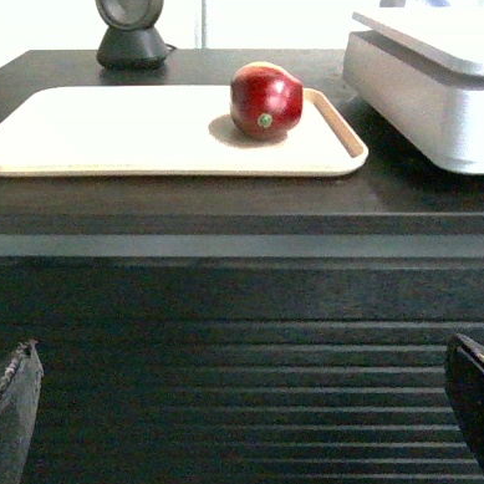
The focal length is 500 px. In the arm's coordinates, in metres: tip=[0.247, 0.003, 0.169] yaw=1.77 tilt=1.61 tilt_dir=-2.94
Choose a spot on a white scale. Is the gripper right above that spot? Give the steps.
White scale: pixel (470, 86)
Where the gripper would land: below the image
Error right in the image ~ 0.162 m
Error up in the image ~ 0.242 m
Image right, in the arm's axes = (cos(yaw), sin(yaw)) = (cos(1.77), sin(1.77)) = (-0.198, 0.980)
Image up, in the arm's axes = (-sin(yaw), cos(yaw)) = (-0.980, -0.198)
Move = error right * image right + error up * image up = 0.162 * (-0.198, 0.980) + 0.242 * (-0.980, -0.198) = (-0.269, 0.111) m
New position = tip + move = (0.247, 0.003) + (-0.269, 0.111) = (-0.022, 0.114) m
Length of the move = sqrt((-0.269)**2 + 0.111**2) = 0.291 m
Lined up (within 0.02 m)? 0.291 >= 0.02, so no
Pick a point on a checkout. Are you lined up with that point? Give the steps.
Checkout: pixel (159, 345)
Where the gripper would land: below the image
Error right in the image ~ -0.035 m
Error up in the image ~ 0.208 m
Image right, in the arm's axes = (cos(yaw), sin(yaw)) = (cos(1.77), sin(1.77)) = (-0.198, 0.980)
Image up, in the arm's axes = (-sin(yaw), cos(yaw)) = (-0.980, -0.198)
Move = error right * image right + error up * image up = -0.035 * (-0.198, 0.980) + 0.208 * (-0.980, -0.198) = (-0.197, -0.075) m
New position = tip + move = (0.247, 0.003) + (-0.197, -0.075) = (0.050, -0.072) m
Length of the move = sqrt((-0.197)**2 + (-0.075)**2) = 0.211 m
Lined up (within 0.02 m)? 0.211 >= 0.02, so no
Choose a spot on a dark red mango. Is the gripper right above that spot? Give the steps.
Dark red mango: pixel (266, 98)
Where the gripper would land: below the image
Error right in the image ~ 0.047 m
Error up in the image ~ 0.331 m
Image right, in the arm's axes = (cos(yaw), sin(yaw)) = (cos(1.77), sin(1.77)) = (-0.198, 0.980)
Image up, in the arm's axes = (-sin(yaw), cos(yaw)) = (-0.980, -0.198)
Move = error right * image right + error up * image up = 0.047 * (-0.198, 0.980) + 0.331 * (-0.980, -0.198) = (-0.334, -0.019) m
New position = tip + move = (0.247, 0.003) + (-0.334, -0.019) = (-0.087, -0.016) m
Length of the move = sqrt((-0.334)**2 + (-0.019)**2) = 0.335 m
Lined up (within 0.02 m)? 0.335 >= 0.02, so no
